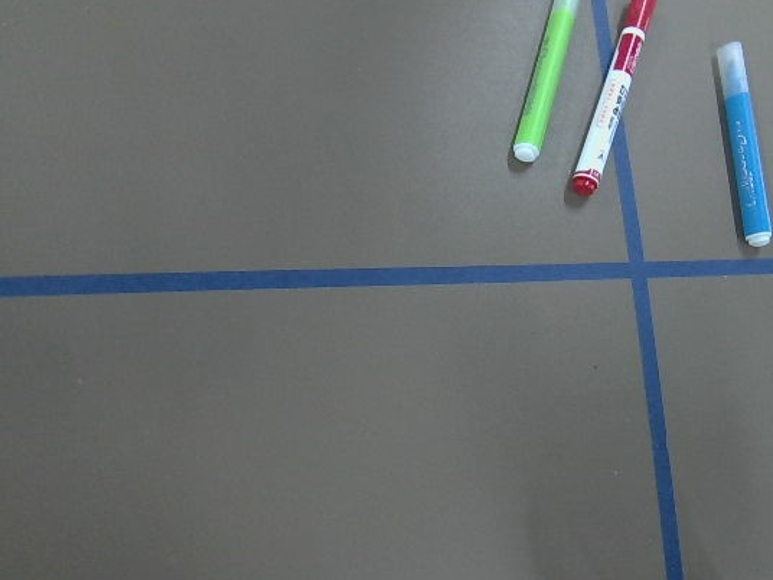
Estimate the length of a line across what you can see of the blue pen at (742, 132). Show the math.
Physical size ≈ 13.4 cm
Edge pixels: (728, 44), (760, 245)
Size in pixels = √((760 − 728)² + (245 − 44)²) = 204 px
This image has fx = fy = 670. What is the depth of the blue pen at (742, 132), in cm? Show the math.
Depth = focal length × physical size / size in pixels = 670 × 13.4 / 204 = 44.0 cm
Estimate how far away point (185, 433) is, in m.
0.334
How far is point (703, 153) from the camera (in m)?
0.424
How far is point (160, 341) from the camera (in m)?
0.339
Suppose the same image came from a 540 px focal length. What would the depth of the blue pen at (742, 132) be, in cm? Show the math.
Depth = focal length × physical size / size in pixels = 540 × 13.4 / 204 = 35.5 cm
